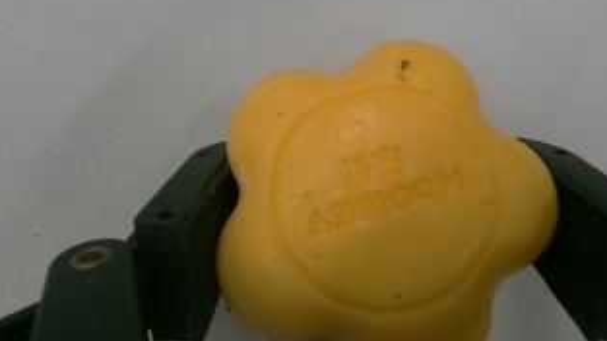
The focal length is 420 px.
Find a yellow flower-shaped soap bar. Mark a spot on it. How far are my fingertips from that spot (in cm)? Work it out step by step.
Where the fingertips would meet: pixel (367, 171), depth ≈ 11.4 cm
Yellow flower-shaped soap bar: pixel (396, 212), depth ≈ 6.2 cm
Ahead = object depth − fingertip depth = 6.2 − 11.4 = -5.2 cm
Right of the fingertips ≈ 0.0 cm
Down from the fingertips ≈ 0.3 cm
Distance = √(ahead² + right² + down²) = √((-5.2)² + 0.0² + 0.3²) = 5.2 cm
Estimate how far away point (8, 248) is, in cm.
10.5
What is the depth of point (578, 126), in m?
0.110
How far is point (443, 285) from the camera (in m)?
0.062
